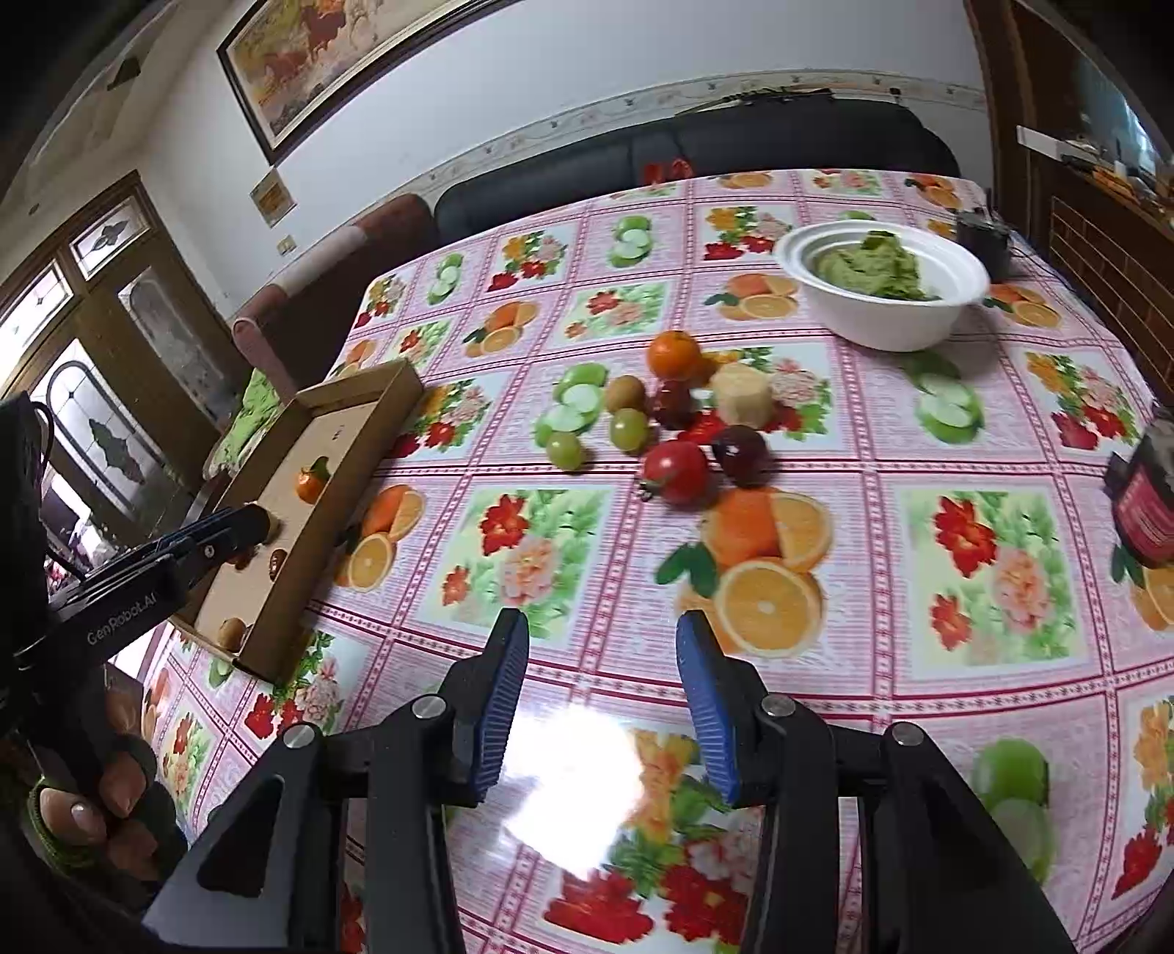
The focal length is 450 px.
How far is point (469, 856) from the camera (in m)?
0.142
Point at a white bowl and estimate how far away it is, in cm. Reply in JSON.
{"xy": [952, 273], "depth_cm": 20.9}
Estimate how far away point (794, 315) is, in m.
0.295
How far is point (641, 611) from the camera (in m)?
0.199
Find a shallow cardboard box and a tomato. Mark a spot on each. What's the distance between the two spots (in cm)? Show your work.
Shallow cardboard box: pixel (352, 419), depth ≈ 41.6 cm
Tomato: pixel (674, 472), depth ≈ 21.4 cm
Gap in the image plane ≈ 30.3 cm
Depth gap = 41.6 - 21.4 = 20.2 cm
Straight-line distance = sqrt(gap in the image plane^2 + depth gap^2) = sqrt(30.3^2 + 20.2^2) = 36.4 cm
